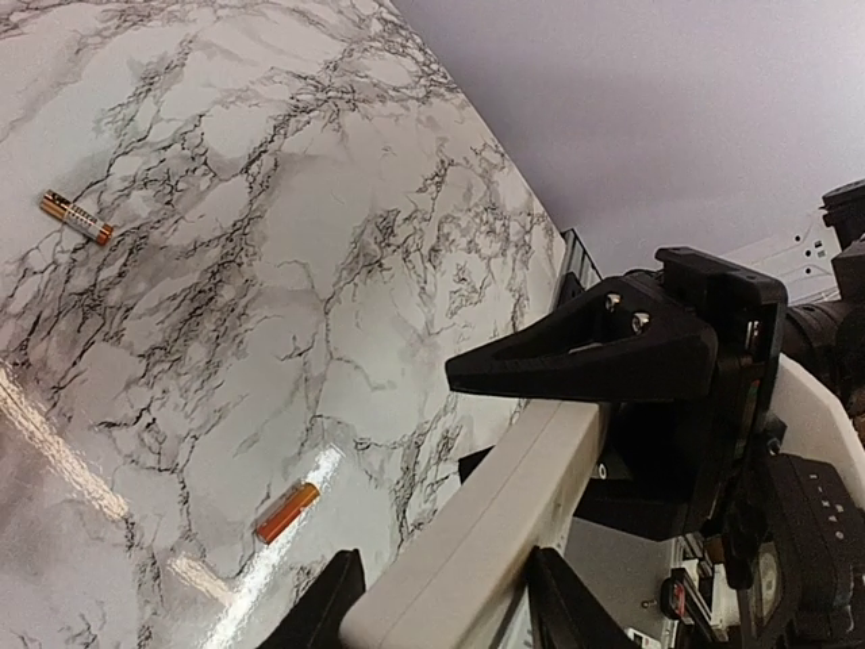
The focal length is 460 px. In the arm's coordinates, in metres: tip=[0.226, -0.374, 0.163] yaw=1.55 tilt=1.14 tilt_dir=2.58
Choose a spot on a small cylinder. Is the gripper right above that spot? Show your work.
Small cylinder: pixel (61, 208)
Going straight down, the gripper lands at: (445, 571)
Gap right in the picture ≈ -0.120 m
Gap up in the picture ≈ 0.140 m
Picture right, in the arm's axes = (cos(yaw), sin(yaw)) = (cos(1.55), sin(1.55)) = (0.021, 1.000)
Picture up, in the arm's axes = (-sin(yaw), cos(yaw)) = (-1.000, 0.021)
Move = gap right · picture right + gap up · picture up = -0.120 · (0.021, 1.000) + 0.140 · (-1.000, 0.021) = (-0.143, -0.117) m
Target = tip + move = (0.226, -0.374) + (-0.143, -0.117) = (0.083, -0.491) m
Length of the move = √((-0.143)² + (-0.117)²) = 0.185 m
Lined up (within 0.02 m)? 0.185 ≥ 0.02, so no
